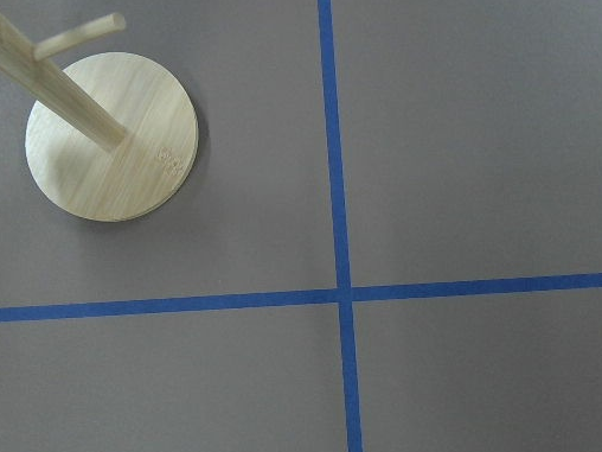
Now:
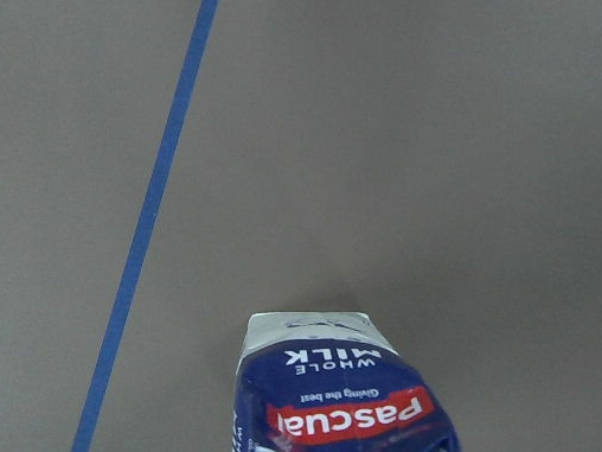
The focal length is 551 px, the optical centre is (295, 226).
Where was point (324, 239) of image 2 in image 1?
out of view
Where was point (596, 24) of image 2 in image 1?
out of view
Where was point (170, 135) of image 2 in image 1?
out of view
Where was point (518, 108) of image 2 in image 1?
out of view
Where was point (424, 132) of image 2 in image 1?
out of view
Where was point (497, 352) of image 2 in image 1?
out of view
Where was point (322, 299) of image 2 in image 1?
out of view
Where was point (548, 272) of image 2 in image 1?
out of view
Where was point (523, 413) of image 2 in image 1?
out of view
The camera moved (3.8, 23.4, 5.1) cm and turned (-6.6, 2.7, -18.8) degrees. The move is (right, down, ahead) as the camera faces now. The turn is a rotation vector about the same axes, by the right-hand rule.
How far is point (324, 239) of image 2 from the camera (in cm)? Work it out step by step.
In image 1: out of view, so can't triangulate
Estimated depth ≈ 34.5 cm
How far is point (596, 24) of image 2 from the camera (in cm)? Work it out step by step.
In image 1: out of view, so can't triangulate
Estimated depth ≈ 35.2 cm
